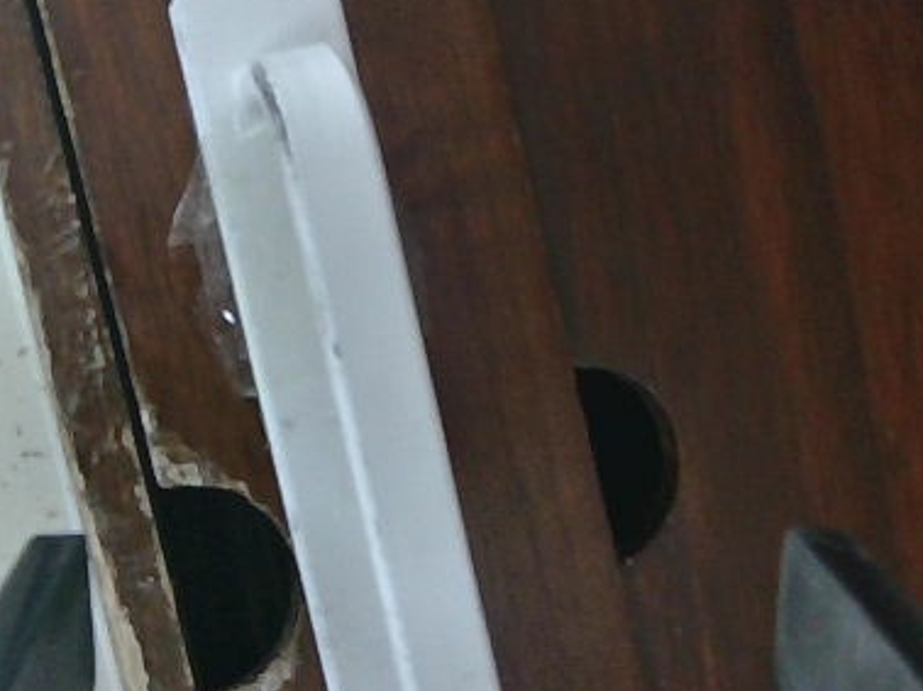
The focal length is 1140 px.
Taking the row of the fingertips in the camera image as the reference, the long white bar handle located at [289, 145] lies above it.
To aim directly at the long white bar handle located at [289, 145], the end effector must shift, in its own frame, up.
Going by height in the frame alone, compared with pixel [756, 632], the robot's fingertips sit higher.
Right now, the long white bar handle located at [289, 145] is 0.058m from the gripper tips.
